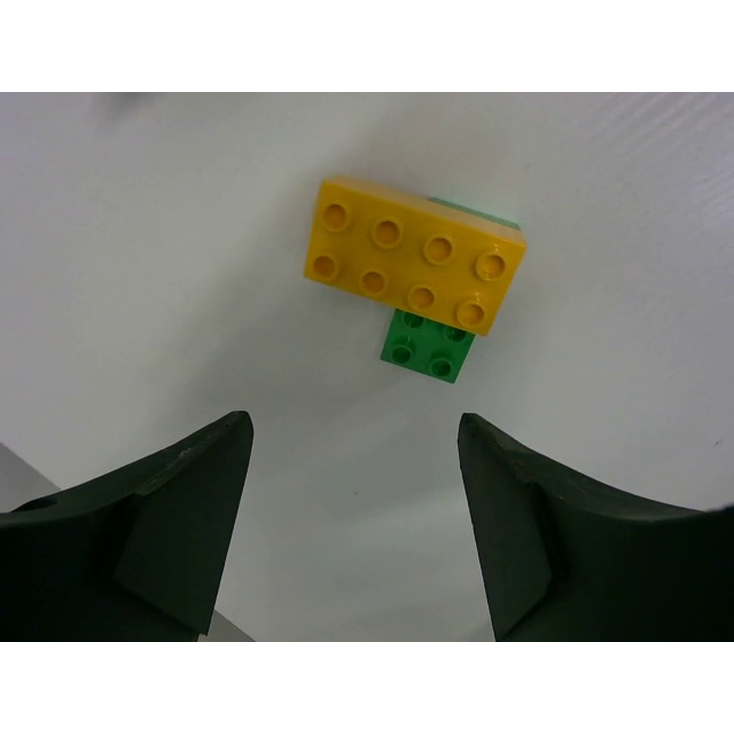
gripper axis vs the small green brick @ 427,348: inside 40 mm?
Yes

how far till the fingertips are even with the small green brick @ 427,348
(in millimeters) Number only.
34

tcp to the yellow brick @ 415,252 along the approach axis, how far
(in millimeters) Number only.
31

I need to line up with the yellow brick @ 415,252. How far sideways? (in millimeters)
right 20

